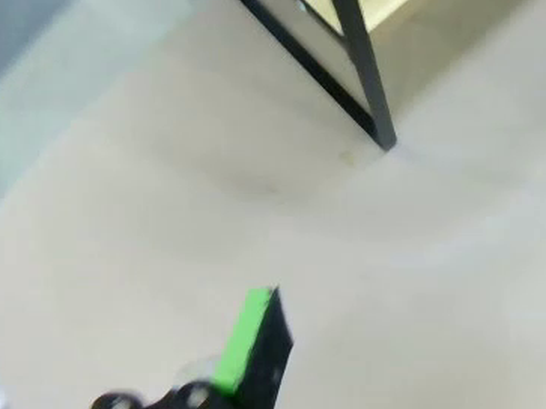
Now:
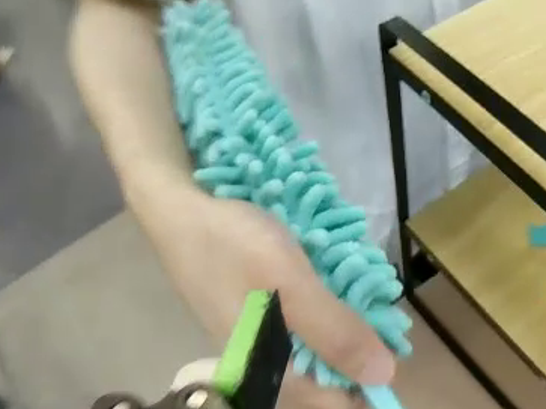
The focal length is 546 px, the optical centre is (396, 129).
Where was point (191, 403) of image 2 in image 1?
on the gripper
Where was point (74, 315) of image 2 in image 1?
[20, 141]
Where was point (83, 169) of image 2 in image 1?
out of view
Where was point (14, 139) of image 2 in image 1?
out of view
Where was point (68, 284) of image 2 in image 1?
[12, 112]
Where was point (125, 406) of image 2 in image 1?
on the gripper
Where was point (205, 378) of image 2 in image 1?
on the gripper
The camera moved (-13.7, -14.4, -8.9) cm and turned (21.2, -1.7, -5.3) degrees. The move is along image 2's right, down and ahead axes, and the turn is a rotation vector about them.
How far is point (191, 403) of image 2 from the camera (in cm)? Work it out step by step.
Match in image 1: it moves with the camera, so can't triangulate
Depth ≈ 8.8 cm
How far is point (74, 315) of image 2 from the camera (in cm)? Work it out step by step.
Match in image 1: (20, 141)
Lens distortion: too large to triangulate
Depth ≈ 150.0 cm
